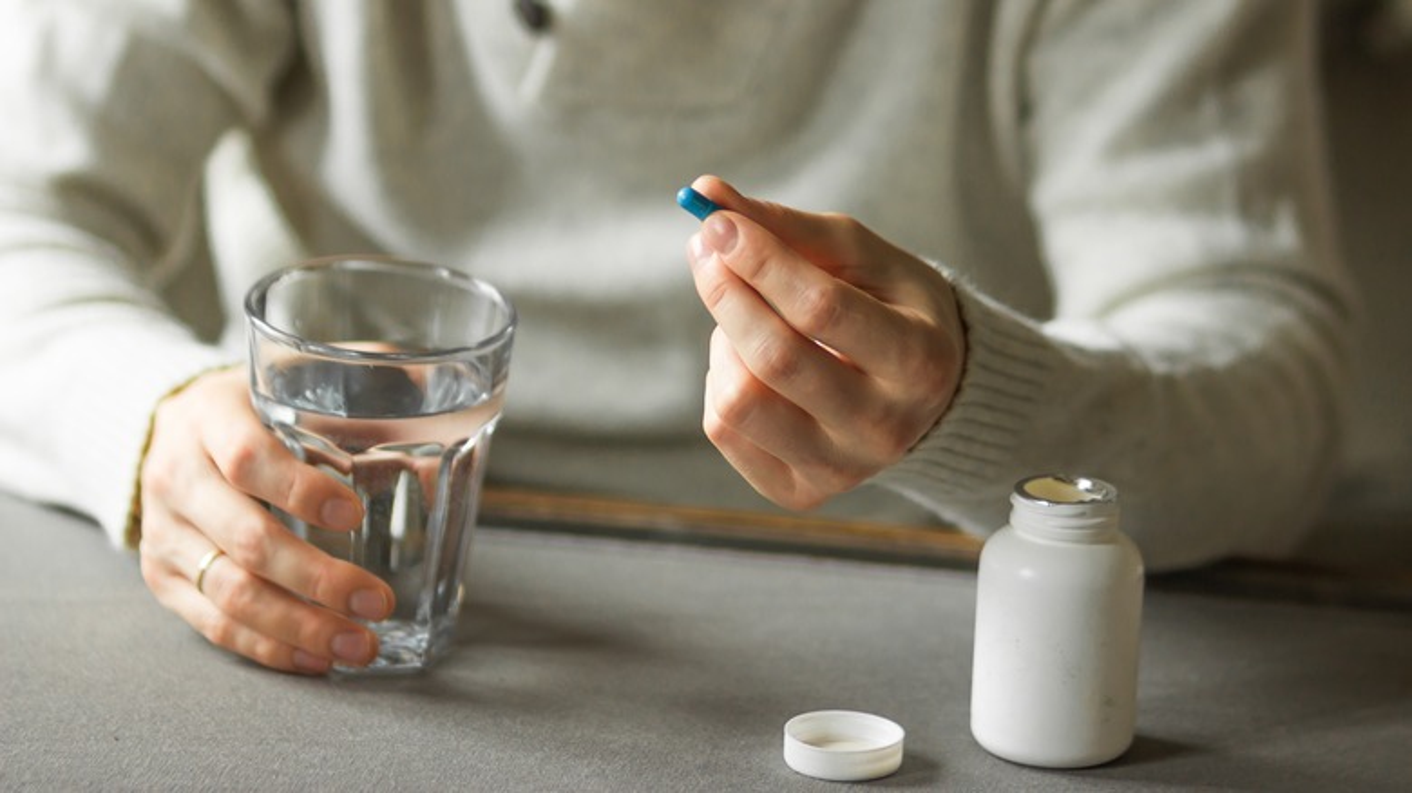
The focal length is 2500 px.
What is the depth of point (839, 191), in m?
1.06
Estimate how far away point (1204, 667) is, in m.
0.83
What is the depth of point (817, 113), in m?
1.07
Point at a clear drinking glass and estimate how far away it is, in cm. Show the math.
Position in the image: (390, 420)
Edge pixels: (357, 257), (433, 659)
Size in the image = sqrt((433 - 357)**2 + (659 - 257)**2) = 409 px
Physical size ~ 13.1 cm
Depth = focal length * physical size / size in the image = 2500 * 13.1 / 409 = 80.1 cm
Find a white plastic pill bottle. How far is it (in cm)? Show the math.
Position in the image: (1058, 629)
Edge pixels: (1050, 766), (1065, 477)
Size in the image = sqrt((1065 - 1050)**2 + (766 - 477)**2) = 289 px
Physical size ~ 8.6 cm
Depth = focal length * physical size / size in the image = 2500 * 8.6 / 289 = 74.4 cm
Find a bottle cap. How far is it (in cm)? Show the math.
Position in the image: (842, 745)
Edge pixels: (784, 743), (900, 748)
Size in the image = sqrt((900 - 784)**2 + (748 - 743)**2) = 116 px
Physical size ~ 3.5 cm
Depth = focal length * physical size / size in the image = 2500 * 3.5 / 116 = 75.4 cm
